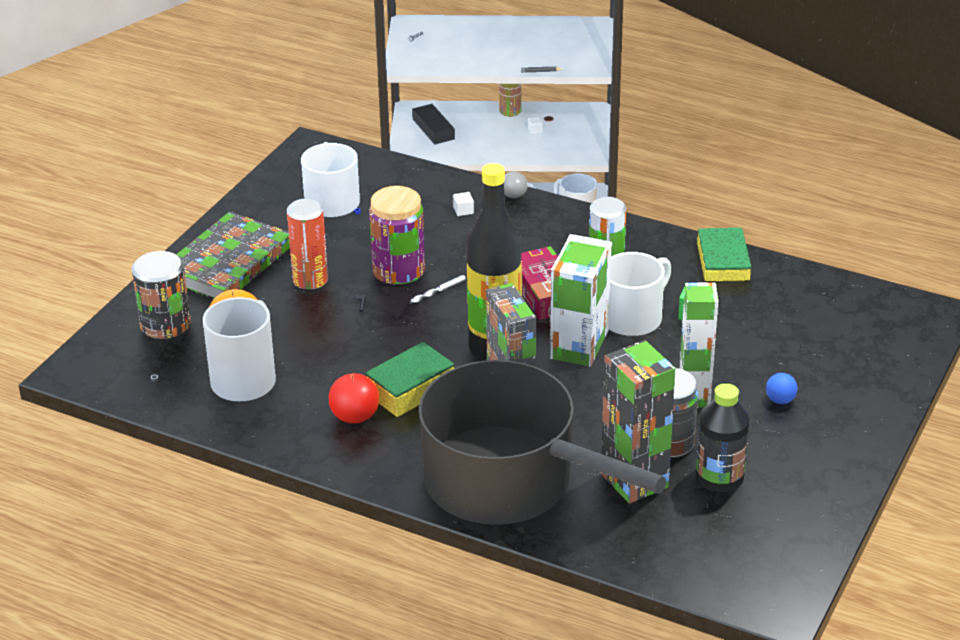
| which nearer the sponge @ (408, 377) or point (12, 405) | The sponge @ (408, 377) |
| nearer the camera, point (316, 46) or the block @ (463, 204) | The block @ (463, 204) |
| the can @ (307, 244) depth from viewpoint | 289 cm |
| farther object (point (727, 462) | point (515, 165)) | Point (515, 165) |
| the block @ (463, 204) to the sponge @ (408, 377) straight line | 46 cm |
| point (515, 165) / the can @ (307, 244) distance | 163 cm |
